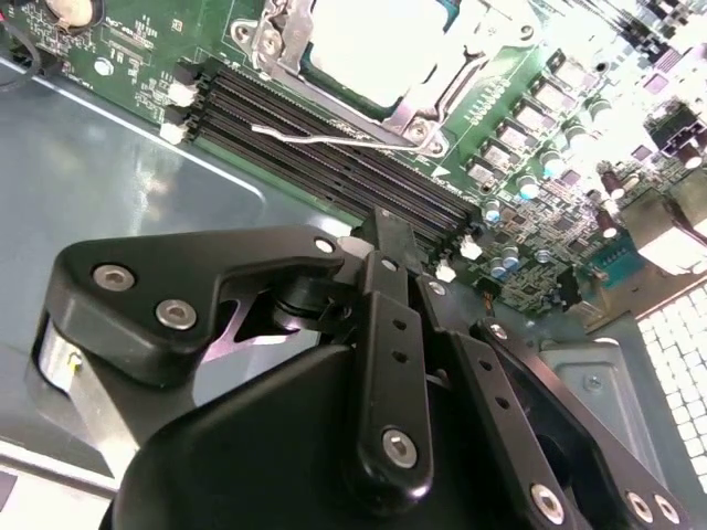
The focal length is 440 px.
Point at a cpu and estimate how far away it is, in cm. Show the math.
Position in the image: (356, 41)
Endpoints: (309, 54), (436, 54)
Span in the image = 436 - 309 = 127 px
Real span: about 4.9 cm
Distance = focal length * real span / span in the image = 440 * 4.9 / 127 = 17.0 cm
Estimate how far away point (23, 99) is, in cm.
18.8
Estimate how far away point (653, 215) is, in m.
0.187
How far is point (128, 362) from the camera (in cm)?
6.8
